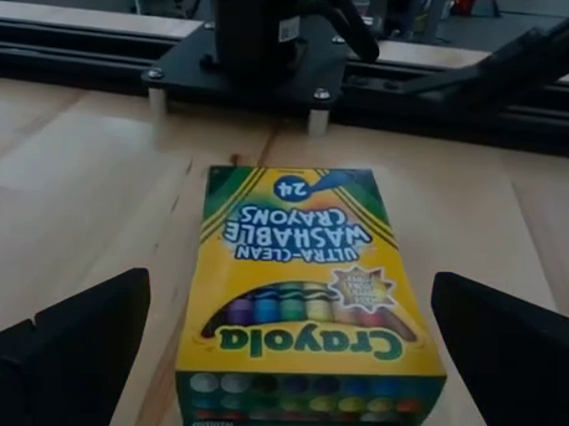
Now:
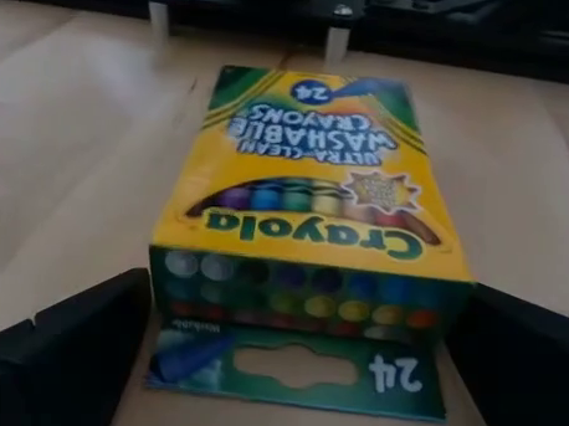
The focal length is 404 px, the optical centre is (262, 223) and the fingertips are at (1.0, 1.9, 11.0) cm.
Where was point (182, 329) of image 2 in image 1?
out of view
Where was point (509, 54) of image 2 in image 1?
[474, 127]
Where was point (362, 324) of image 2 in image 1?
[358, 413]
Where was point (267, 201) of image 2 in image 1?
[268, 312]
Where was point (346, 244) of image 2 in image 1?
[339, 350]
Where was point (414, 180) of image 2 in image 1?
[388, 274]
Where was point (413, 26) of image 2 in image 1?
[385, 105]
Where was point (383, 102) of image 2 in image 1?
[354, 194]
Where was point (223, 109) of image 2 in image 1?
[216, 216]
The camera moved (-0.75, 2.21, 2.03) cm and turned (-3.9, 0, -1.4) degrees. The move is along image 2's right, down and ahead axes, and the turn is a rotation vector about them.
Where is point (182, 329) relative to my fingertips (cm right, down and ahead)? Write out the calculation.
Same point in image 1: out of view, so can't triangulate
Estimated depth: about 10.3 cm
Right of the camera = (x - centre x) * depth / focal length = (182 - 262) * 10.3 / 404 = -2.0 cm
Down from the camera = (y - centre y) * depth / focal length = (329 - 223) * 10.3 / 404 = 2.7 cm
Offset = (right, down, depth) - fingertips = (-2.0, 2.7, 10.3) - (1.0, 1.9, 11.0) = (-3.0, 0.8, -0.7) cm
Would the fingertips close on that exact spot? maybe
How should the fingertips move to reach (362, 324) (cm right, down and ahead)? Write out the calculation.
Same point in image 1: (358, 413)
Lens distortion: small
With the camera's turn undone = (358, 413) rotated by (3.9, 0, 1.4) degrees = (351, 383)
Shift in y = 383 - 324 = 59 px
Pixels from centre = 383 - 223 = 160 px
Depth = (focal length * move down - pixels from centre * move ahead) / shift = (404 * 2.21 - 160 * 2.03) / 59 = (892.84 - 324.8) / 59 = 568.04 / 59 = 9.6 cm
Right of the camera = (x - centre x) * depth / focal length = (362 - 262) * 9.6 / 404 = 2.4 cm
Down from the camera = (y - centre y) * depth / focal length = (324 - 223) * 9.6 / 404 = 2.4 cm
Offset = (right, down, depth) - fingertips = (2.4, 2.4, 9.6) - (1.0, 1.9, 11.0) = (1.4, 0.5, -1.4) cm
Would the fingertips close on that exact spot? yes
